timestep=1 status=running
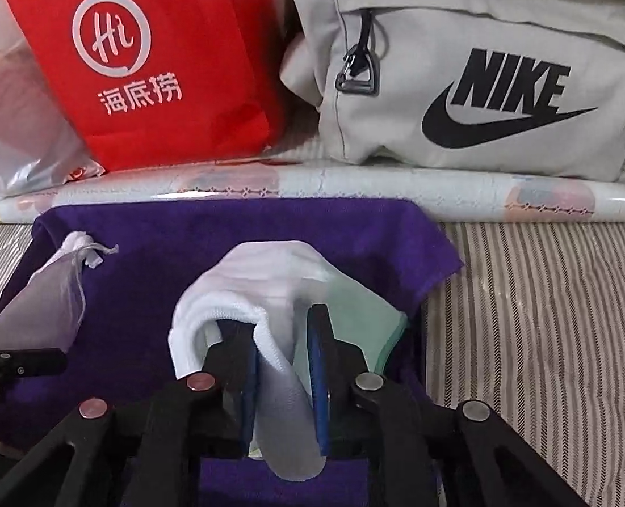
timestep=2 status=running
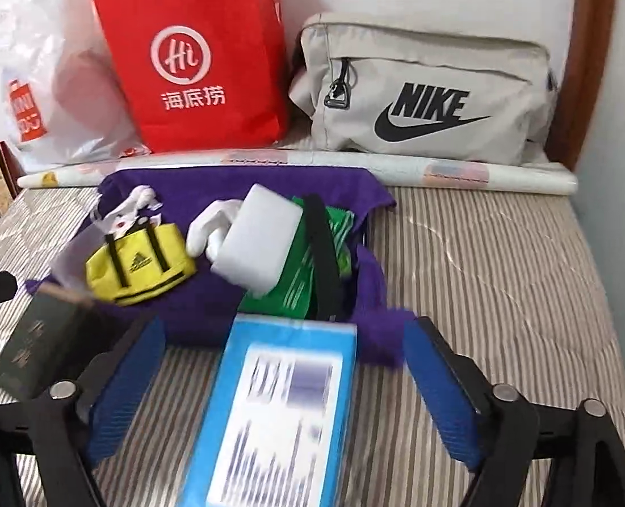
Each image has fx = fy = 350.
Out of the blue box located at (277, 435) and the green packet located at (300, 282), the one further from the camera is the green packet.
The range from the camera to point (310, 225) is 321 mm.
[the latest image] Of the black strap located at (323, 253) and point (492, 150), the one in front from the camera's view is the black strap located at (323, 253).
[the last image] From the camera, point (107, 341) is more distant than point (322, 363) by 61 mm.
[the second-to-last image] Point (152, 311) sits 232 mm from the camera.
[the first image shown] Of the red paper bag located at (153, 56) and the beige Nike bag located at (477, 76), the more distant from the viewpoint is the red paper bag.
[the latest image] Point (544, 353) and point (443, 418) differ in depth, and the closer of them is point (443, 418).
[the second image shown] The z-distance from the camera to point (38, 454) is 47 mm.
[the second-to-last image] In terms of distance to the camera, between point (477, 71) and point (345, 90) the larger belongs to point (345, 90).
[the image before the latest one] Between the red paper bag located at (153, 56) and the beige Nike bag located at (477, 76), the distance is 250 mm.
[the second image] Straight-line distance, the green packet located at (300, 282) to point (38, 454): 251 mm.
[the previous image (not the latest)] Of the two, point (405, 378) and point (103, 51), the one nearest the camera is point (405, 378).
